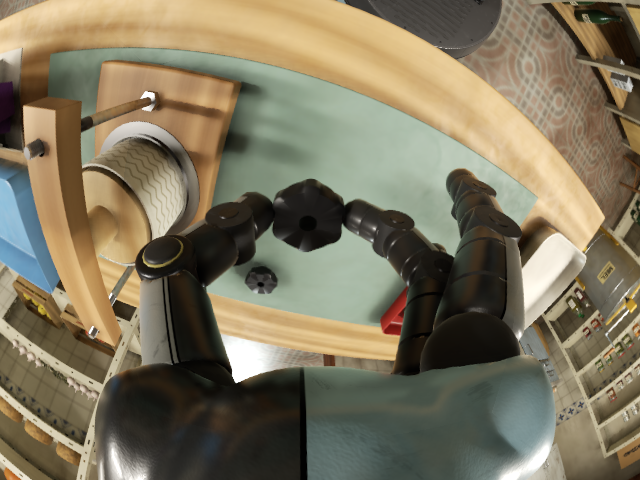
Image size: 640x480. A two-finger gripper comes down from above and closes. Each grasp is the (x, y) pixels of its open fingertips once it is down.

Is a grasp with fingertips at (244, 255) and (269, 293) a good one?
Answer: Yes

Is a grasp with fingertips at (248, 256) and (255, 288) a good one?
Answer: Yes

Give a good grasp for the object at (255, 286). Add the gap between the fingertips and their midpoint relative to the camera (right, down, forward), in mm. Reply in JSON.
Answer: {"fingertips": [[240, 269], [285, 279]], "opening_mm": 67, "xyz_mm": [-83, 50, 359]}

